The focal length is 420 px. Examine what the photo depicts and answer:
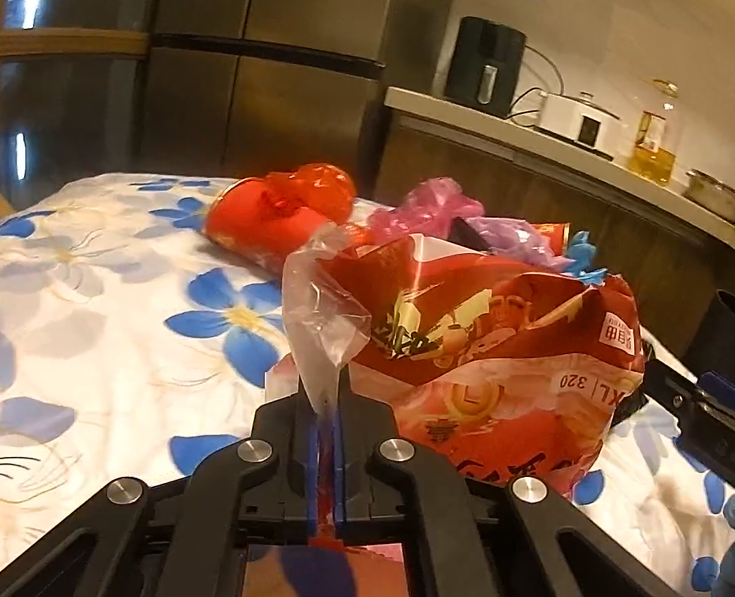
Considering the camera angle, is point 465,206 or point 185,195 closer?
point 465,206

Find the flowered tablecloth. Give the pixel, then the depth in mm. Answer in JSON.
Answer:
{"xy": [53, 311], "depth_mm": 191}

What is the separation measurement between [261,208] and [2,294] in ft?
0.633

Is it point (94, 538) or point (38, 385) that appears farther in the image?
point (38, 385)

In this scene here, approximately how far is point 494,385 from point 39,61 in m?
1.226

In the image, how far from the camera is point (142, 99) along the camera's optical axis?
1072 mm

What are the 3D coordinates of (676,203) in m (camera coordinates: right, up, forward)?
(0.770, 0.210, 0.822)

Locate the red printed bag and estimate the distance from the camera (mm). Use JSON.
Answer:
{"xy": [492, 359], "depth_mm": 120}

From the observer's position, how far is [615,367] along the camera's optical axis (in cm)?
11.7

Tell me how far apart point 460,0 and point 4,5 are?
57.33 inches

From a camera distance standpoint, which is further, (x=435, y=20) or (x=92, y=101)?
(x=435, y=20)

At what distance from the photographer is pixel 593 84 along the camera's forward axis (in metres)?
1.220

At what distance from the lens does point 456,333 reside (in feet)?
0.402

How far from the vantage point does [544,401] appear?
119 mm

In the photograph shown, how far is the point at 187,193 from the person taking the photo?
44.1cm

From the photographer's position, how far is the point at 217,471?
2.75 inches

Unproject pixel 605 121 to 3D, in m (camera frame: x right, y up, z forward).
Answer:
(0.711, 0.494, 1.019)

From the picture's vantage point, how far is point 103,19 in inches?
33.26

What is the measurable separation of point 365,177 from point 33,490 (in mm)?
1000
